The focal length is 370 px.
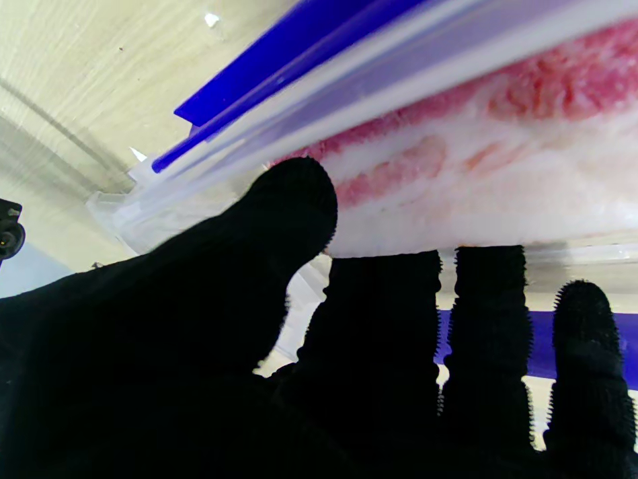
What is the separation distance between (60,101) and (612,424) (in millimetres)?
293

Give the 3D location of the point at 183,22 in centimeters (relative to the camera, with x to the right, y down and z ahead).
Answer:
(-4.9, -8.0, 14.1)

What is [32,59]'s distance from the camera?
8.05 inches

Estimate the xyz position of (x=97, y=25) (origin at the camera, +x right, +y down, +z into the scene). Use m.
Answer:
(-0.092, -0.089, 0.163)

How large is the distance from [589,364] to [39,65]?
280 mm

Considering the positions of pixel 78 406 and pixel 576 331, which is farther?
pixel 576 331

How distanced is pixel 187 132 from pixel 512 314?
16.9 cm

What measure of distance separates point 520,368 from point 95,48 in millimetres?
214

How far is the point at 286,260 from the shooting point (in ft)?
0.260

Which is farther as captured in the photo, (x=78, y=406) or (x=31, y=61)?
(x=31, y=61)

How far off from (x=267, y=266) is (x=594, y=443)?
100 millimetres

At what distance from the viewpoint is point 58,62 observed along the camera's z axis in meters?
0.196

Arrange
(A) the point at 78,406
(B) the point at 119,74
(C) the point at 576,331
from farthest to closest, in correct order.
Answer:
(B) the point at 119,74
(C) the point at 576,331
(A) the point at 78,406

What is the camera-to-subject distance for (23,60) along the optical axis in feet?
0.686

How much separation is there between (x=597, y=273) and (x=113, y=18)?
8.80 inches

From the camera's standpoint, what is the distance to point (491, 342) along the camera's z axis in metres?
0.106

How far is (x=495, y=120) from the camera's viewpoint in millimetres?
90

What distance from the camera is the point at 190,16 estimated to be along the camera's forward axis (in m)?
0.137

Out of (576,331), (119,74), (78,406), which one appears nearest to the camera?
(78,406)

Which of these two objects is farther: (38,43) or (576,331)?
(38,43)

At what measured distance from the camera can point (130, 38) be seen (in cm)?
16.0

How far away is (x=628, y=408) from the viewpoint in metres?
0.095

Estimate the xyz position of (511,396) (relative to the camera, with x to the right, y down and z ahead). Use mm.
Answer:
(55, 45, 100)
